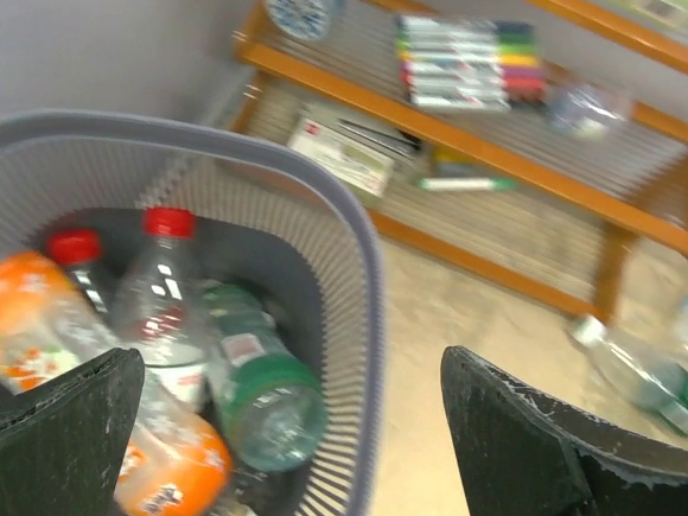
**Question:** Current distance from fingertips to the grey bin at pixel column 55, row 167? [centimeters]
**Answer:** Approximately 23cm

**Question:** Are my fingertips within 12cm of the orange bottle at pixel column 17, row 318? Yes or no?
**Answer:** No

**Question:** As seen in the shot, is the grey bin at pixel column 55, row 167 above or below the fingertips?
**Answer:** Above

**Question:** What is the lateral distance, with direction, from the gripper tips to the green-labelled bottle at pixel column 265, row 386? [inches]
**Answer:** Left by 1in

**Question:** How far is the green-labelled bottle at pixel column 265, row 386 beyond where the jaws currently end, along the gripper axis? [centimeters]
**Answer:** Approximately 7cm

